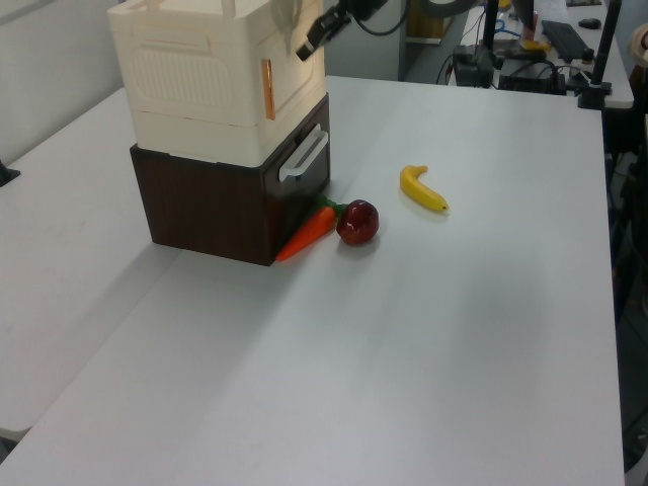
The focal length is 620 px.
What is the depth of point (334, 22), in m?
1.00
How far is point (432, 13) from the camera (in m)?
0.87
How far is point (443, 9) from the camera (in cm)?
85.4
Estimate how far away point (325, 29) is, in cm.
99.0
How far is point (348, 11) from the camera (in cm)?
98.9
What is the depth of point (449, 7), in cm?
85.0
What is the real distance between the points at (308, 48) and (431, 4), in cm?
27.4
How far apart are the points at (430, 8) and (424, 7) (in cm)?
1.1
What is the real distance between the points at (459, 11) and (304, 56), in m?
0.31
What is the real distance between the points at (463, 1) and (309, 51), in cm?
31.3
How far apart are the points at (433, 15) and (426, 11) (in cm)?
1.2
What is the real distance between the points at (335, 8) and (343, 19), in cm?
2.9
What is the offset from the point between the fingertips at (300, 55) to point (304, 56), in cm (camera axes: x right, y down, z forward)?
0.8, 0.5, -1.2
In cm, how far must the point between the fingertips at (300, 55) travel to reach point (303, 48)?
2.3
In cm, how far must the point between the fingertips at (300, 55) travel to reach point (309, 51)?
2.4
